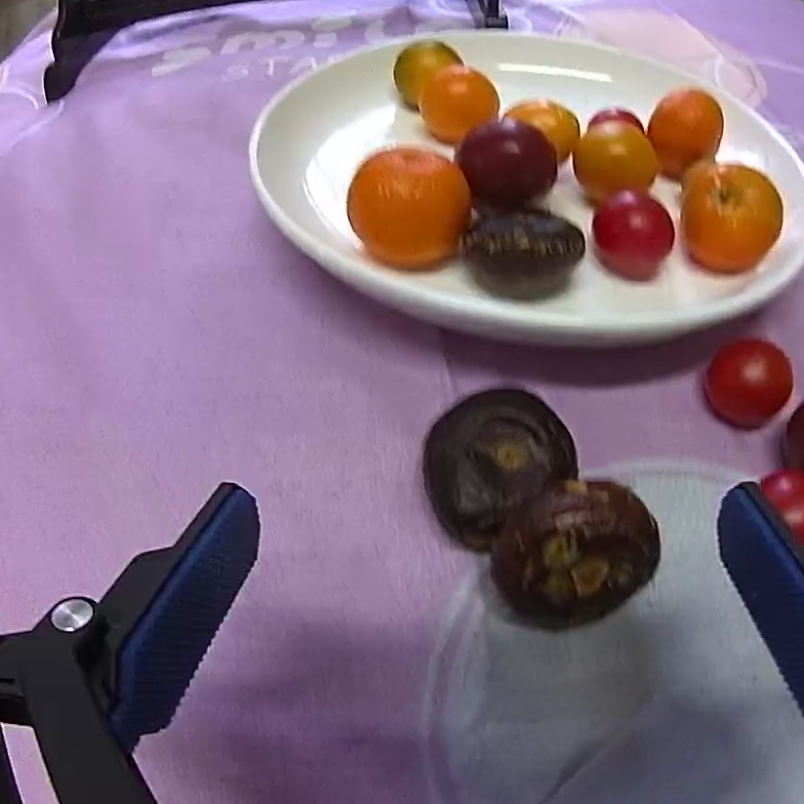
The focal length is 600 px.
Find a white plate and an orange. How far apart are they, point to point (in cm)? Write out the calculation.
White plate: at (313, 137), depth ≈ 27.2 cm
Orange: at (411, 203), depth ≈ 20.1 cm
Gap in the image plane ≈ 7.7 cm
Depth gap = 27.2 - 20.1 = 7.1 cm
Straight-line distance = sqrt(gap in the image plane^2 + depth gap^2) = sqrt(7.7^2 + 7.1^2) = 10.5 cm
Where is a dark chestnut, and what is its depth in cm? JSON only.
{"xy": [569, 560], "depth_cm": 12.9}
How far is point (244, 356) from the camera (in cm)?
19.9
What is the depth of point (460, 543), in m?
0.16
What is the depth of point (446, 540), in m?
0.16
